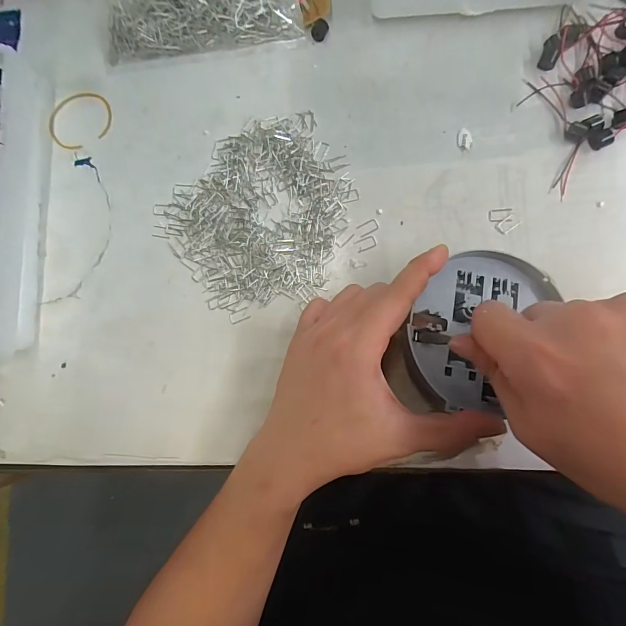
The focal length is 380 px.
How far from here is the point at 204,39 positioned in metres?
0.310

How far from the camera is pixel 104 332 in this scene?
29.8 cm

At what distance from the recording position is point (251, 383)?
27.9cm

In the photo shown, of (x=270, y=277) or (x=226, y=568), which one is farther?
(x=270, y=277)

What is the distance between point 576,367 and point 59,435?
1.136 feet

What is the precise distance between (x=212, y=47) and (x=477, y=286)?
0.933 ft

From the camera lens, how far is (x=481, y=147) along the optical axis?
279 millimetres

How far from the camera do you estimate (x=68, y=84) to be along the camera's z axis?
328 mm

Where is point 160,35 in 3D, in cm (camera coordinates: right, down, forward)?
(-12.3, -22.4, 30.7)

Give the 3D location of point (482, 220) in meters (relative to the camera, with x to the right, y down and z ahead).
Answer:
(0.122, -0.067, 0.274)

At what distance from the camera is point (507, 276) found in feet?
0.826

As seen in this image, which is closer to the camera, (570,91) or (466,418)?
(466,418)

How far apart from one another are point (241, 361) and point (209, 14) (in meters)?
0.277

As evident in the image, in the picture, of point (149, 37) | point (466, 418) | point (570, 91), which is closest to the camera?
point (466, 418)

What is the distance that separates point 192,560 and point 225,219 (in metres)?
0.240

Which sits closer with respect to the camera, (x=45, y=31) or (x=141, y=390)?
(x=141, y=390)

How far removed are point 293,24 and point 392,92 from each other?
0.100 meters

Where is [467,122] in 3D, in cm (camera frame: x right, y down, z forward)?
(11.5, -14.1, 28.1)

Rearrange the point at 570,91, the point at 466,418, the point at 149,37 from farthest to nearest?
the point at 149,37
the point at 570,91
the point at 466,418

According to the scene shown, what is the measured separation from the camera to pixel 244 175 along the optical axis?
0.296 metres

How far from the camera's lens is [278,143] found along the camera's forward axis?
11.61 inches

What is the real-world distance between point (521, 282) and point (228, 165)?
231 mm

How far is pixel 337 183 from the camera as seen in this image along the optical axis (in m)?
0.289
